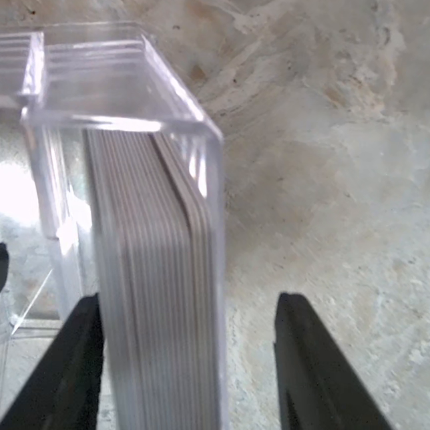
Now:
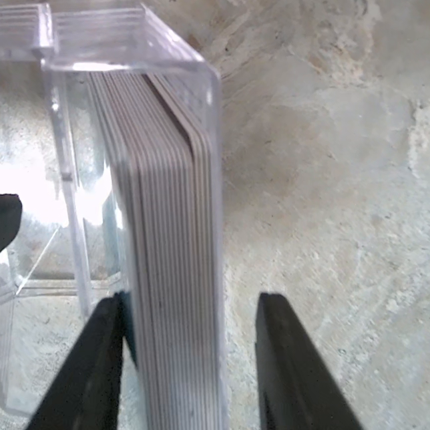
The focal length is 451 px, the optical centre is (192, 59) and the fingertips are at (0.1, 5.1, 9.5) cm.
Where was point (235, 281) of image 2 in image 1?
[244, 326]
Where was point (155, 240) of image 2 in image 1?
[149, 322]
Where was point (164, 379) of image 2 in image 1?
out of view
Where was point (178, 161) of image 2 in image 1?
[174, 237]
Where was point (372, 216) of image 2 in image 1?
[394, 261]
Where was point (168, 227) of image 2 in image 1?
[163, 309]
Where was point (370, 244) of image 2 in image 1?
[391, 291]
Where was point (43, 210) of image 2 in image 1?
[39, 245]
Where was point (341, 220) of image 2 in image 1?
[360, 264]
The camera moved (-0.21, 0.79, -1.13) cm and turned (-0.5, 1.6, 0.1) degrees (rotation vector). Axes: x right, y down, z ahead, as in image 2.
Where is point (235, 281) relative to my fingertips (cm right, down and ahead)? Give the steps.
In image 1: (244, 326)
Lens distortion: small
Without the rotation = (244, 326) rotated by (0.5, -1.6, -0.1) degrees = (232, 320)
Disparity in y = 320 - 281 = 39 px
Pixels from centre = 320 - 59 = 261 px
Depth = (focal length × move down - pixels from centre × move ahead) / disparity = (451 × 0.79 - 261 × (-1.13)) / 39 = (356.29 - (-294.93)) / 39 = 651.22 / 39 = 16.7 cm
Right of the camera ≈ 1.6 cm
Down from the camera ≈ 7.7 cm
From the fingertips = (right, down, depth) - fingertips = (1.6, 7.7, 16.7) - (0.1, 5.1, 9.5) = (1.5, 2.6, 7.2) cm
Is that point where the fingertips would close? no
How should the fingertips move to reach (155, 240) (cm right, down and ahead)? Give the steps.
In image 1: (149, 322)
Lens distortion: small
Without the rotation = (149, 322) rotated by (0.5, -1.6, -0.1) degrees = (137, 318)
Disparity in y = 318 - 240 = 78 px
Pixels from centre = 318 - 59 = 259 px
Depth = (focal length × move down - pixels from centre × move ahead) / disparity = (451 × 0.79 - 259 × (-1.13)) / 78 = (356.29 - (-292.67)) / 78 = 648.96 / 78 = 8.3 cm
Right of the camera ≈ -0.7 cm
Down from the camera ≈ 3.1 cm
From the fingertips = (right, down, depth) - fingertips = (-0.7, 3.1, 8.3) - (0.1, 5.1, 9.5) = (-0.8, -2.0, -1.2) cm
Is that point where the fingertips would close? no
